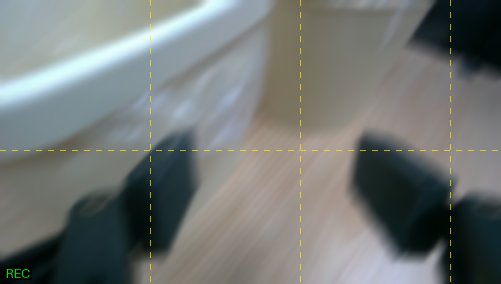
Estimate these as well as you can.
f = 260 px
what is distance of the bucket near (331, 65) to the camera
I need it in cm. roughly 20.0 centimeters
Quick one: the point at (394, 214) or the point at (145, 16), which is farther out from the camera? the point at (145, 16)
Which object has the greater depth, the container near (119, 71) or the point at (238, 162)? the point at (238, 162)
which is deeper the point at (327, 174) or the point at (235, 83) the point at (327, 174)
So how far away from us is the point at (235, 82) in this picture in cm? roughly 12.6 centimeters
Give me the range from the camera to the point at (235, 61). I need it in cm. roughly 12.9 centimeters
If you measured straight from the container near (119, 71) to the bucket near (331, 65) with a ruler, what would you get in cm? roughly 16.5 centimeters
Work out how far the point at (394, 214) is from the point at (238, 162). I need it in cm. roughly 15.9 centimeters
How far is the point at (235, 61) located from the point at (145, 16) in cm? roughly 12.2 centimeters
